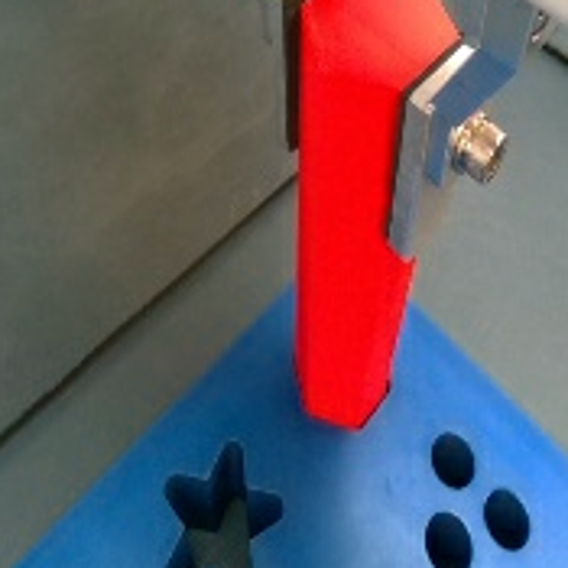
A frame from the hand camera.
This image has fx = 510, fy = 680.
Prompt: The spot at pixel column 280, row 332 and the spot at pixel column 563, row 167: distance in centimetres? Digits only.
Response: 27

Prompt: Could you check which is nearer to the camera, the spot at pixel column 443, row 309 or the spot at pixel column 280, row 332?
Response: spot at pixel column 280, row 332

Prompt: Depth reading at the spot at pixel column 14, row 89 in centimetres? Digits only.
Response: 25

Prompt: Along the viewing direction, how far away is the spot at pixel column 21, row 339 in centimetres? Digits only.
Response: 26

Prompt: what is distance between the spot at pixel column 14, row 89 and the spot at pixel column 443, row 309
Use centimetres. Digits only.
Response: 24

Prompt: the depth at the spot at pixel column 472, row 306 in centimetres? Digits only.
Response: 31

